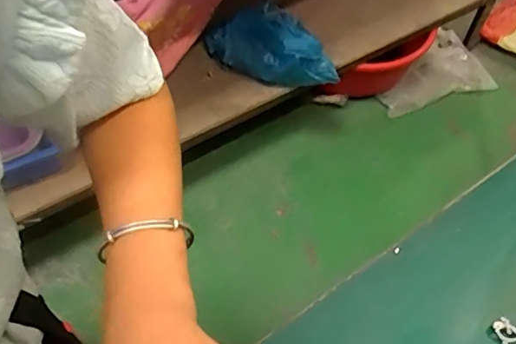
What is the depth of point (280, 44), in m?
1.07
